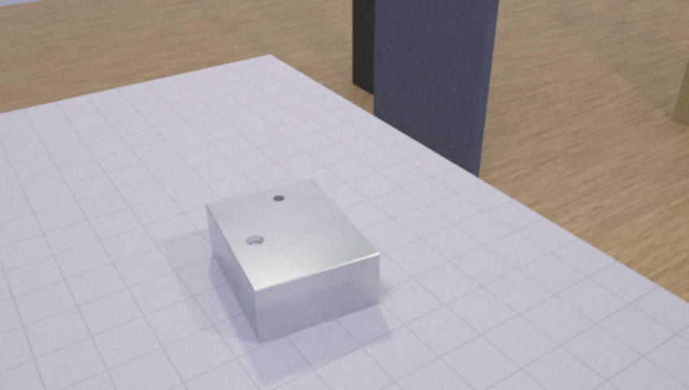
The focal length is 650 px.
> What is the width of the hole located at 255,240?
approx. 0.3 inches
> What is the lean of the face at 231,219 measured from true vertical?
approx. 90 degrees
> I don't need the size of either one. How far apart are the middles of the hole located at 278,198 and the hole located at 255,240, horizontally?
approx. 1.5 inches
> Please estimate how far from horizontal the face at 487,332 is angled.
approx. 0 degrees
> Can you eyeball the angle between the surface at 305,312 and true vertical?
approx. 0 degrees
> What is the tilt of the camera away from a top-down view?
approx. 58 degrees
